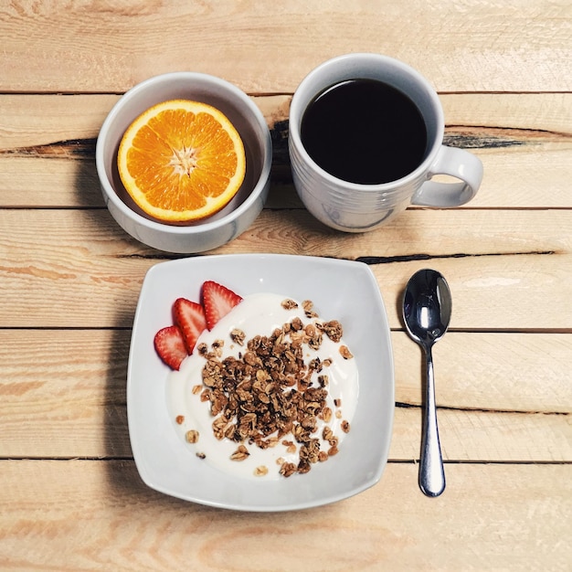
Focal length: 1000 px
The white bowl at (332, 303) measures 7 inches across.
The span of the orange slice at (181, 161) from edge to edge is 3 inches.
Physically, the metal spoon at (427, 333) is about 6 inches in length.
